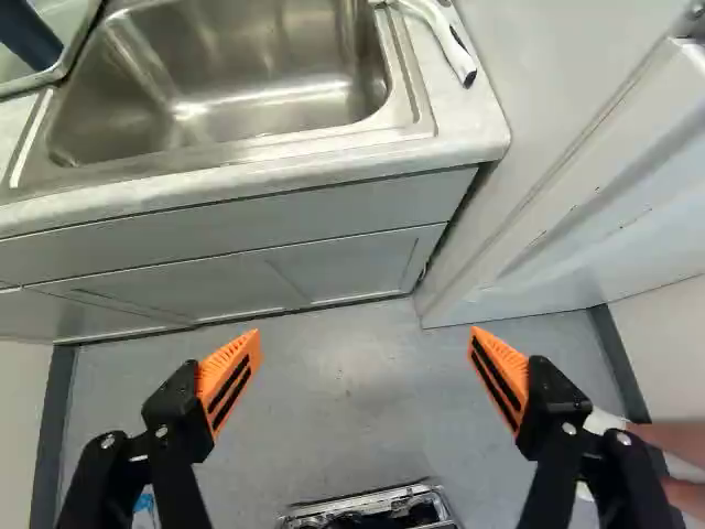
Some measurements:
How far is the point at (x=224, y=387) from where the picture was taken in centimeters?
~13.5 cm

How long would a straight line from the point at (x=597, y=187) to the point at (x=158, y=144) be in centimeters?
~74.9 cm

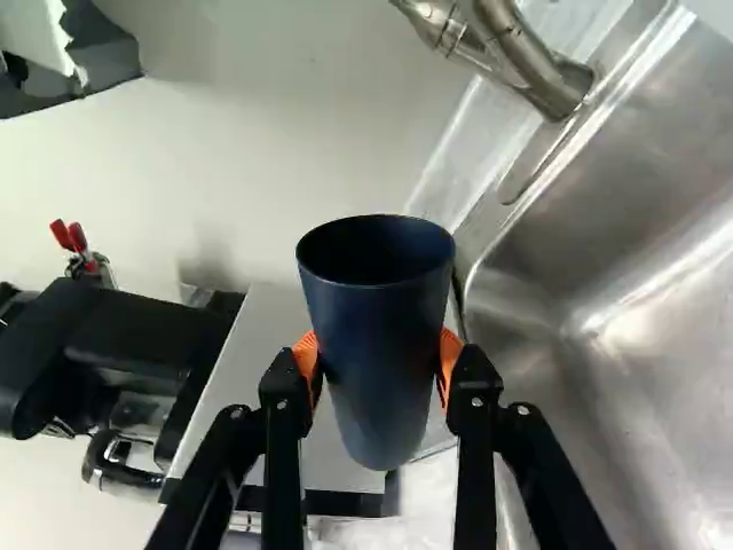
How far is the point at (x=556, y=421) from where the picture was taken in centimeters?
~32.7 cm

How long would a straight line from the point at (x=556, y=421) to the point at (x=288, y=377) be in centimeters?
~34.7 cm

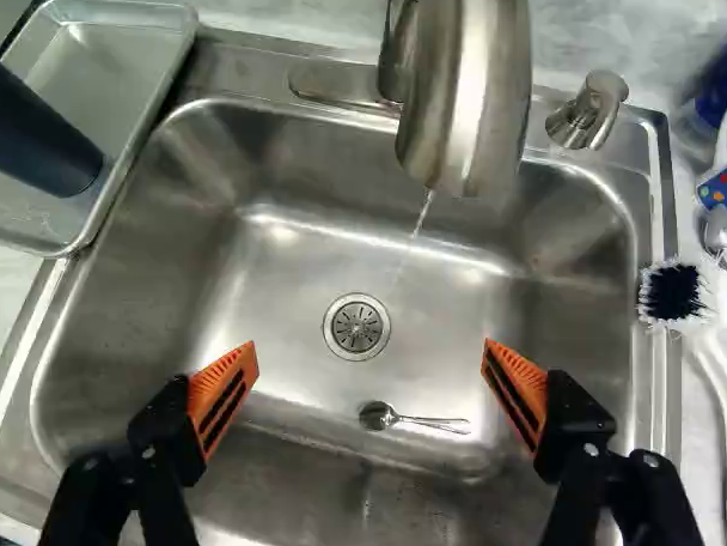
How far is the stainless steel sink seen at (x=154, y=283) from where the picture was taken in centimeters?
~36.8 cm

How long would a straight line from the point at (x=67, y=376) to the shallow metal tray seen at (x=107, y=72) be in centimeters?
~36.3 cm

